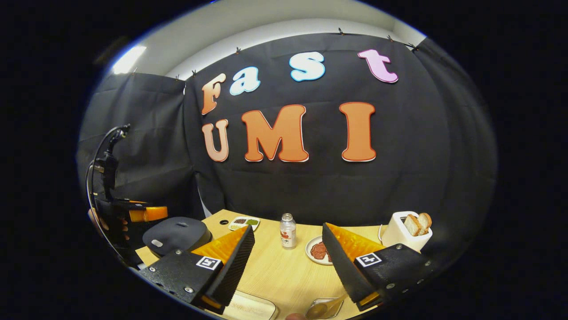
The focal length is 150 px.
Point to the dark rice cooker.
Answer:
(177,235)

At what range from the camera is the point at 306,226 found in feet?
2.18

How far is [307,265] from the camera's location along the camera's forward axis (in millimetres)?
383

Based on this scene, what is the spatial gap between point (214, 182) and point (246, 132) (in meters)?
0.51

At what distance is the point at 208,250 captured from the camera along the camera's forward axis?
0.09m

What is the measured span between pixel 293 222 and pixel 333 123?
1.609ft

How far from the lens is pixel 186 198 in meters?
0.97

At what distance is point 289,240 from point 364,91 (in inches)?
31.16

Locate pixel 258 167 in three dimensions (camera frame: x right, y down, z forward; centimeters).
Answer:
(-14.6, 2.6, 76.9)

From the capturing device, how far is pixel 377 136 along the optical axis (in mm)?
524

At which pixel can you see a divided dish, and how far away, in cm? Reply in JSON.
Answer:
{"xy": [244, 222], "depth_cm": 71.4}

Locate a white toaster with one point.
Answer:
(406, 232)

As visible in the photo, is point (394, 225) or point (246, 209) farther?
point (246, 209)

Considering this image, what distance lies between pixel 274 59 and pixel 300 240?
1.08 meters

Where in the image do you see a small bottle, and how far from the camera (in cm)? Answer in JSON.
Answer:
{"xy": [288, 231], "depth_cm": 46.4}

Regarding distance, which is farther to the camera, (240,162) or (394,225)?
(240,162)

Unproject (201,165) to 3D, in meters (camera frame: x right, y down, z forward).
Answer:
(-0.645, 0.017, 0.969)

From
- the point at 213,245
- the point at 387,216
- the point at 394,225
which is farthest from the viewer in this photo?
the point at 387,216

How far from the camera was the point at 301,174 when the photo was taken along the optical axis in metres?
0.69

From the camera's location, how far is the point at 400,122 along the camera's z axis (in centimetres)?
46.9

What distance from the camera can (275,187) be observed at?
75.2cm
